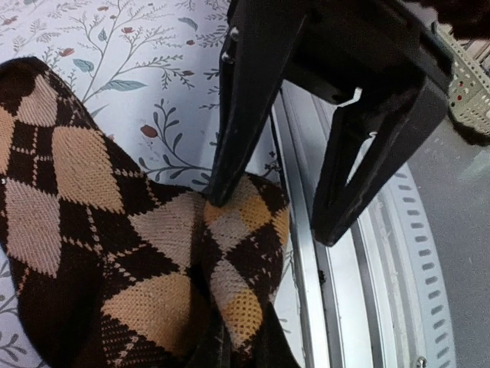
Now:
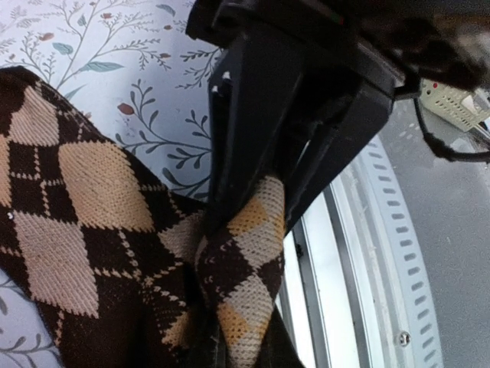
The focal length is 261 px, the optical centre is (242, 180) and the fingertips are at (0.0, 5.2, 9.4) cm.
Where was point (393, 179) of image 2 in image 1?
[417, 200]
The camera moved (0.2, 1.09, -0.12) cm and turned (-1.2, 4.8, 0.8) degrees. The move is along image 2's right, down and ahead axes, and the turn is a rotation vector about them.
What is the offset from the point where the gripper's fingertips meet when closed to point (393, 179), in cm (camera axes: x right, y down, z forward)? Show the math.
Match in image 1: (417, 200)
Lens distortion: too large to triangulate
Depth by eye ≈ 19.2 cm
Right of the camera ≈ 12.4 cm
Down from the camera ≈ -0.1 cm
From the fingertips = (right, down, depth) − fingertips = (12.4, -0.1, 19.2) − (0.0, 5.2, 9.4) = (12.4, -5.3, 9.8) cm
Between the fingers? no
